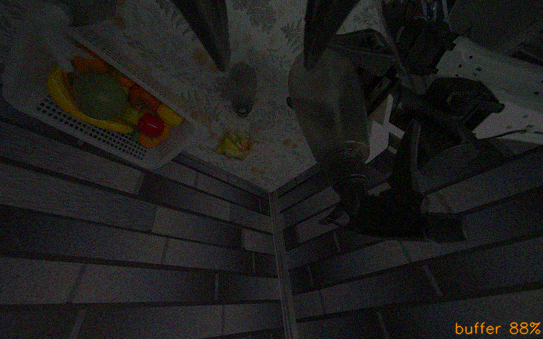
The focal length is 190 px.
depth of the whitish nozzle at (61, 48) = 27.8 cm
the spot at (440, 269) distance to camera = 52.3 cm
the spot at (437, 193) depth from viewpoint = 58.5 cm
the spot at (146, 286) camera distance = 50.3 cm
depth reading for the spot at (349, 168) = 16.2 cm
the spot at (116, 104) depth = 43.0 cm
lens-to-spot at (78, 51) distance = 30.9 cm
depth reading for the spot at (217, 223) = 75.0 cm
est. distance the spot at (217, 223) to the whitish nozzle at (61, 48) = 60.8 cm
